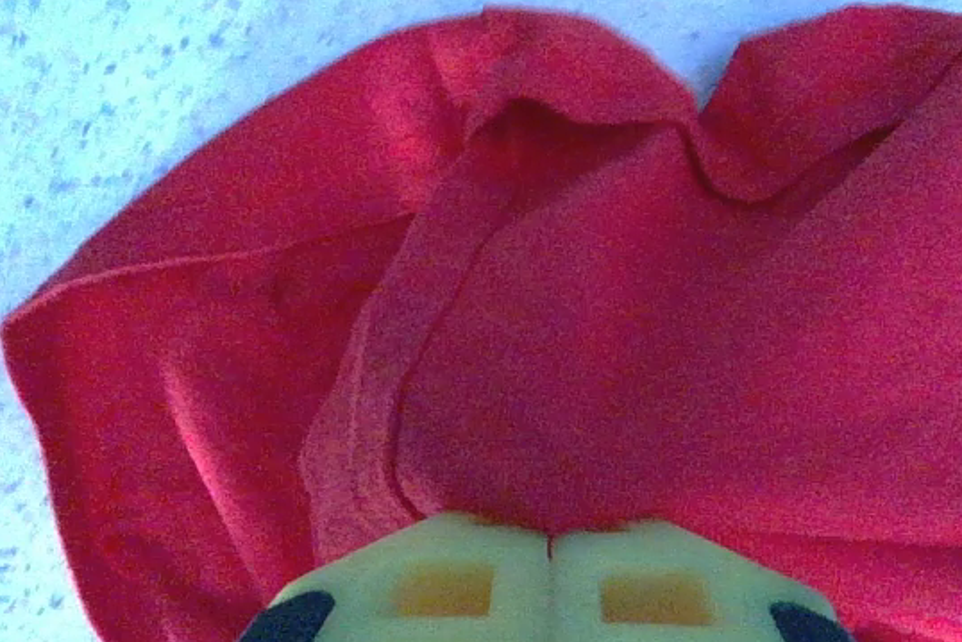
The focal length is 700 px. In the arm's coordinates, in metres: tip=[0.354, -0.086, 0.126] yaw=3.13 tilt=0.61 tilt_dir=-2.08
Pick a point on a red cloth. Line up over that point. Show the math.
Red cloth: at (471, 197)
Going straight down, the gripper lands at: (426, 409)
Error right in the image ≈ 0.004 m
Error up in the image ≈ 0.055 m
Image right, in the arm's axes = (cos(yaw), sin(yaw)) = (cos(3.13), sin(3.13)) = (-1.000, 0.012)
Image up, in the arm's axes = (-sin(yaw), cos(yaw)) = (-0.012, -1.000)
Move = error right × image right + error up × image up = 0.004 × (-1.000, 0.012) + 0.055 × (-0.012, -1.000) = (-0.005, -0.055) m
Goal = tip + move = (0.354, -0.086) + (-0.005, -0.055) = (0.349, -0.141) m
Length of the move = √((-0.005)² + (-0.055)²) = 0.055 m
Lined up already (within 0.02 m)? 0.055 ≥ 0.02, so no
